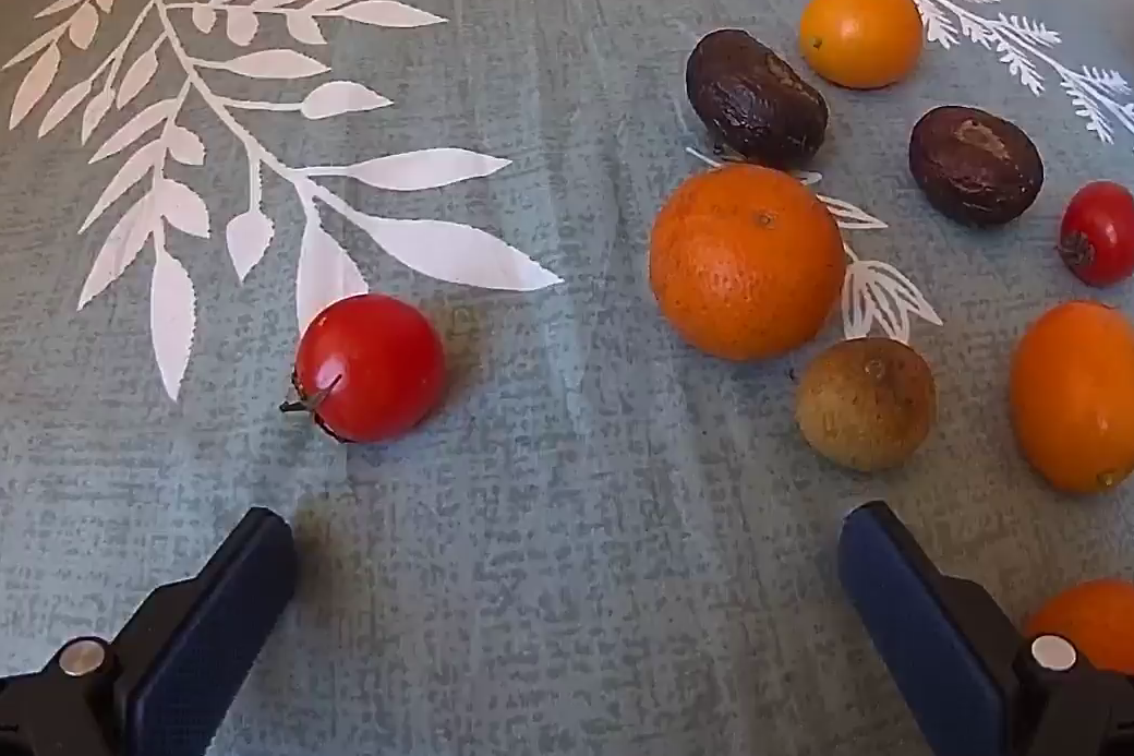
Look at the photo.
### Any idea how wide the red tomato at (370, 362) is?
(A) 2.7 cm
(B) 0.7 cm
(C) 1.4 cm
(A)

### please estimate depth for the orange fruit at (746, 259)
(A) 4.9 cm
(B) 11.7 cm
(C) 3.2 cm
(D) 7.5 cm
(B)

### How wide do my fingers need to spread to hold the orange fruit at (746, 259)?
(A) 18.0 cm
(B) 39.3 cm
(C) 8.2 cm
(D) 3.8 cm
(D)

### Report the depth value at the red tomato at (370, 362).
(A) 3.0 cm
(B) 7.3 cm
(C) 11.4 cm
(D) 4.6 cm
(C)

